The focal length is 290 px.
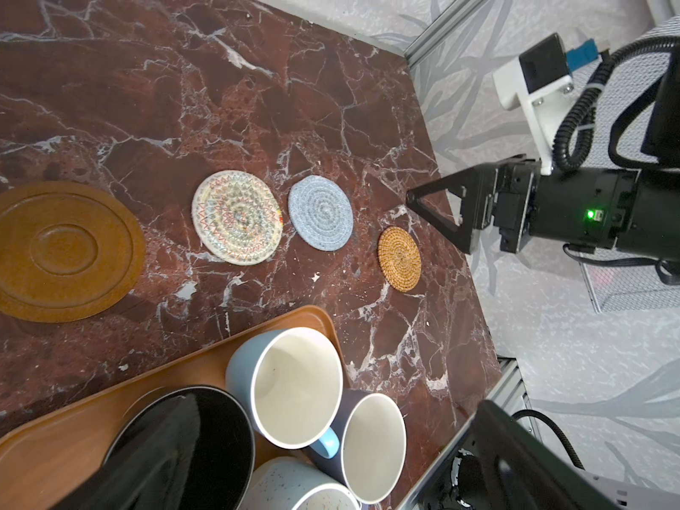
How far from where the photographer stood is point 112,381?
0.781 ft

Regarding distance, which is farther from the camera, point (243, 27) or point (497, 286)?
point (497, 286)

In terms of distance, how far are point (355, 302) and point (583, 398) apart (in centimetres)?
55.0

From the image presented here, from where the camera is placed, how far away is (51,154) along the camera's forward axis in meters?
0.24

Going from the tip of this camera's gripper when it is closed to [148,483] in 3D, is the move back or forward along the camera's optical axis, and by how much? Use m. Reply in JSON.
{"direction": "back", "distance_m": 0.023}

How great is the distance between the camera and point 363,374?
402 millimetres

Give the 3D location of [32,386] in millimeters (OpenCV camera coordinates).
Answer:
(-230, 92, 210)

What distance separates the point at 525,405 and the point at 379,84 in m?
0.73

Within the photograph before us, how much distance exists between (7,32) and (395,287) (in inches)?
19.75

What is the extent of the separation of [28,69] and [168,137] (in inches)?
4.39

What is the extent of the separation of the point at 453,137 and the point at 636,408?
24.29 inches

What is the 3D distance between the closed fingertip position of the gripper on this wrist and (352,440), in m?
0.30

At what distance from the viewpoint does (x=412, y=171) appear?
58.3cm

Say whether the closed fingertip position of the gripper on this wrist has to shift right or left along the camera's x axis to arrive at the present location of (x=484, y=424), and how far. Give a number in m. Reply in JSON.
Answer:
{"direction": "right", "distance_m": 0.047}

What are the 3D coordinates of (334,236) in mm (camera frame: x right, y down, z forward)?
(-8, -26, 413)

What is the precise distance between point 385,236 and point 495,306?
390 millimetres

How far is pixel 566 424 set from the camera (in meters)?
0.63

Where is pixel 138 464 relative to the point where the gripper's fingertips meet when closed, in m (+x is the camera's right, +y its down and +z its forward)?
(-0.045, -0.004, -0.027)

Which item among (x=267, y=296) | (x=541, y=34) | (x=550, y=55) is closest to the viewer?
(x=550, y=55)

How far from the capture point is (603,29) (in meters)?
0.48

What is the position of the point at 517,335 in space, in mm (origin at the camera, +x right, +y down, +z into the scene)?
(410, 174, 671)

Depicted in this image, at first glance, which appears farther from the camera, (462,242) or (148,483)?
(462,242)

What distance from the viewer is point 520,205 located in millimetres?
220

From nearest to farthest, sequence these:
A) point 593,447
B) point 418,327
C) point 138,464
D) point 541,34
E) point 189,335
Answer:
1. point 138,464
2. point 189,335
3. point 418,327
4. point 541,34
5. point 593,447

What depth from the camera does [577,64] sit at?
8.36 inches

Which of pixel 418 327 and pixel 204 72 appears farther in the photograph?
pixel 418 327

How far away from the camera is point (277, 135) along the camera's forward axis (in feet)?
1.30
